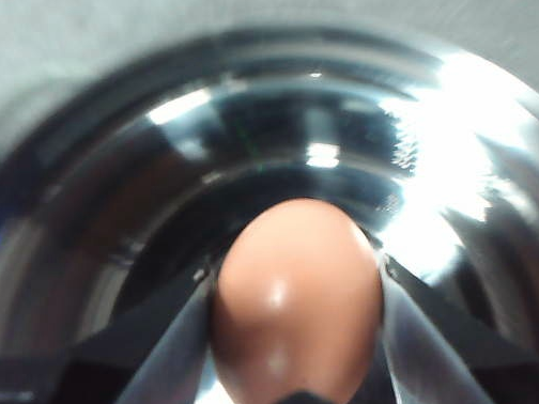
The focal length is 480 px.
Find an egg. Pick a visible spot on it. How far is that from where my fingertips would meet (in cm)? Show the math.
Where the fingertips would meet: at (295, 268), depth ≈ 13.4 cm
Egg: at (298, 305), depth ≈ 10.1 cm
Ahead = object depth - fingertip depth = 10.1 - 13.4 = -3.3 cm
Right of the fingertips ≈ 0.1 cm
Down from the fingertips ≈ 0.1 cm
Total distance = √(ahead² + right² + down²) = √((-3.3)² + 0.1² + 0.1²) = 3.3 cm
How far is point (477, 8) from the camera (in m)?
0.347
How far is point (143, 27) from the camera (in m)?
0.368
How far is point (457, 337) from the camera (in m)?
0.089
